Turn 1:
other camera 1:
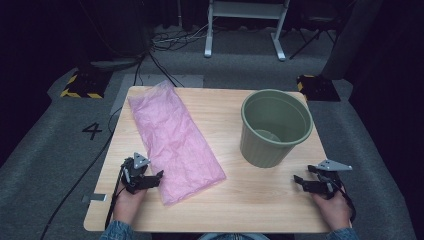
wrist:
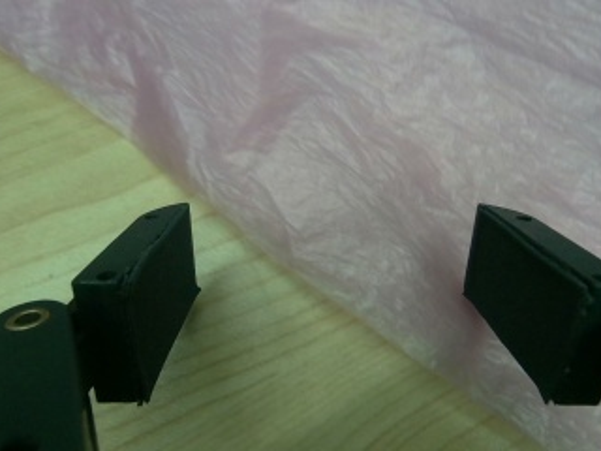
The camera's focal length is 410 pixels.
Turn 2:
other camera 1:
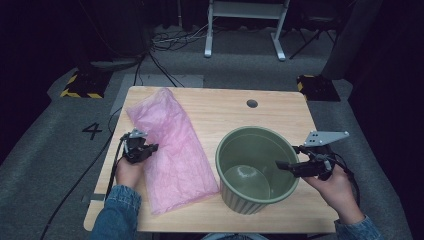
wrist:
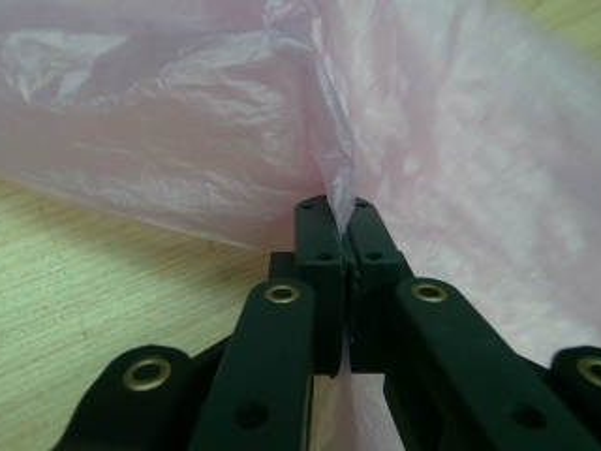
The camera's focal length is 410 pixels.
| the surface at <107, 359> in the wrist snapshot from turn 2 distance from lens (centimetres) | 10.5 |
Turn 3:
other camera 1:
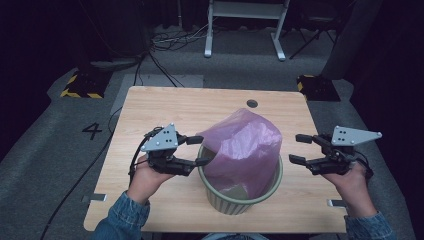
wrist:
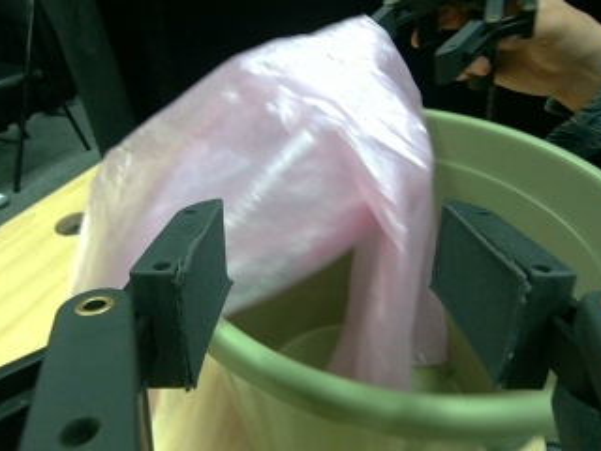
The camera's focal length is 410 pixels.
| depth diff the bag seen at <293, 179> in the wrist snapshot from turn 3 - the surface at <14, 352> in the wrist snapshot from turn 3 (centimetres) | -16.6 |
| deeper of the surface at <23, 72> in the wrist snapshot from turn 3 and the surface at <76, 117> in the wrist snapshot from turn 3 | surface at <76, 117> in the wrist snapshot from turn 3 |
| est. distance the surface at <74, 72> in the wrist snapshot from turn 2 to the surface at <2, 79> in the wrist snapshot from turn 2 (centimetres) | 1.8 |
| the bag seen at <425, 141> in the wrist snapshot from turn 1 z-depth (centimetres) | 13.3 |
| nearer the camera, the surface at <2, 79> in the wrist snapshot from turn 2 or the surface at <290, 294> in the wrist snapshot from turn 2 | surface at <290, 294> in the wrist snapshot from turn 2 |
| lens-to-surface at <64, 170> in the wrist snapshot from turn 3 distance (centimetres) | 191.1 |
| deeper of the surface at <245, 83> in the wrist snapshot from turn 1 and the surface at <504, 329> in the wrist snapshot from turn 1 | surface at <245, 83> in the wrist snapshot from turn 1 |
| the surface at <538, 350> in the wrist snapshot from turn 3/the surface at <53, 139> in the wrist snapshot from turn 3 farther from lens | surface at <53, 139> in the wrist snapshot from turn 3 |
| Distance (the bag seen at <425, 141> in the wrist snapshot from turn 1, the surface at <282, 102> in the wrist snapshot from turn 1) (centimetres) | 5.0 |
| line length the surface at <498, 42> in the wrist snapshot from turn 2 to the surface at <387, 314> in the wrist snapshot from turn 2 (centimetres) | 17.8 |
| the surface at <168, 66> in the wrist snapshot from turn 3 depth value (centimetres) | 140.6 |
